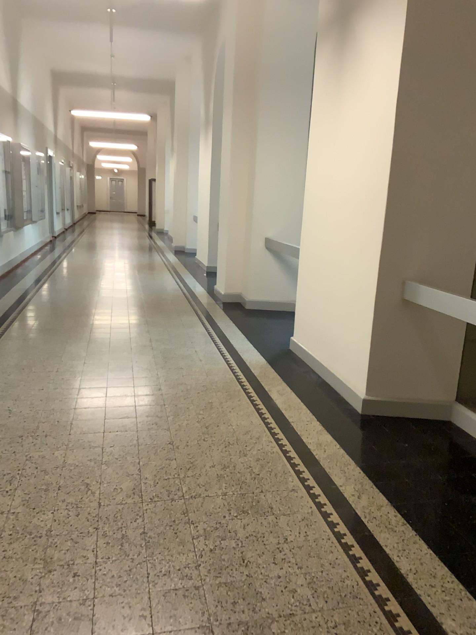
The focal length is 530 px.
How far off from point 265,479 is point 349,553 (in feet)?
2.21

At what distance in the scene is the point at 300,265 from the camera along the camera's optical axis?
4.79m

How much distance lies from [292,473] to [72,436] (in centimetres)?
133

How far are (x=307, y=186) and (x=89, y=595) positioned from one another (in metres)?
3.64

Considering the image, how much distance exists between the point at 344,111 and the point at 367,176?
70cm

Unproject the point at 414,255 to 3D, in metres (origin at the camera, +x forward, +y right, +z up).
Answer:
(3.50, 1.15, 0.40)

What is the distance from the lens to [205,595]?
1.97 metres

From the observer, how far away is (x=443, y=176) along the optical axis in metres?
3.37

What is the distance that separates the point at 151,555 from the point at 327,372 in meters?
2.57

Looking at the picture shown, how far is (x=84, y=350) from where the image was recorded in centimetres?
486

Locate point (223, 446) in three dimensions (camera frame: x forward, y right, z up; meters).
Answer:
(3.15, -0.09, -0.78)

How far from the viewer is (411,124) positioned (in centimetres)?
332

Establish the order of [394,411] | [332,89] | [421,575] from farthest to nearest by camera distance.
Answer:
[332,89], [394,411], [421,575]

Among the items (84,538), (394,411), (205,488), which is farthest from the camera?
(394,411)

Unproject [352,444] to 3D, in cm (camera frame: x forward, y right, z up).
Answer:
(326, 69, -79)

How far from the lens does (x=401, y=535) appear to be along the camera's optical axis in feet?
7.77

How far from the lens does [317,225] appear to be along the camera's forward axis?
4551 mm

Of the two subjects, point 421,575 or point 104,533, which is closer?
point 421,575

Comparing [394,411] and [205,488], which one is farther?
[394,411]

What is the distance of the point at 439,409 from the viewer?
366cm

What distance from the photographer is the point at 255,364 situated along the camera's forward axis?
4656 mm

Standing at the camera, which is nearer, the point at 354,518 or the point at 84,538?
the point at 84,538

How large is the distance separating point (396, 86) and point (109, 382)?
2879 millimetres
